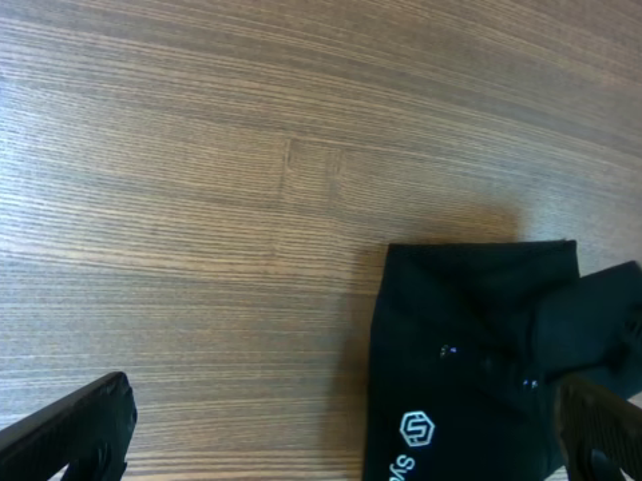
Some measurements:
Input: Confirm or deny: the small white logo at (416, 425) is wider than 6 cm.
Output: No.
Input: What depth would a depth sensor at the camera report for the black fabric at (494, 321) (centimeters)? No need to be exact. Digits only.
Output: 33
